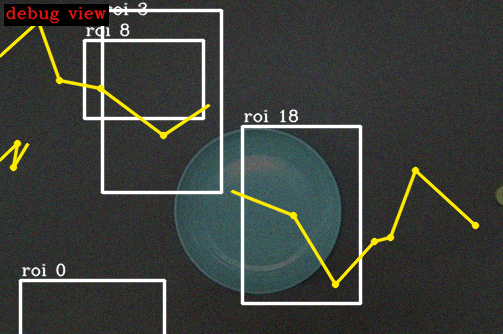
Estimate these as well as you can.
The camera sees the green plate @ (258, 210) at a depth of 56.8 centimeters.
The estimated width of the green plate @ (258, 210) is 19.9 centimeters.
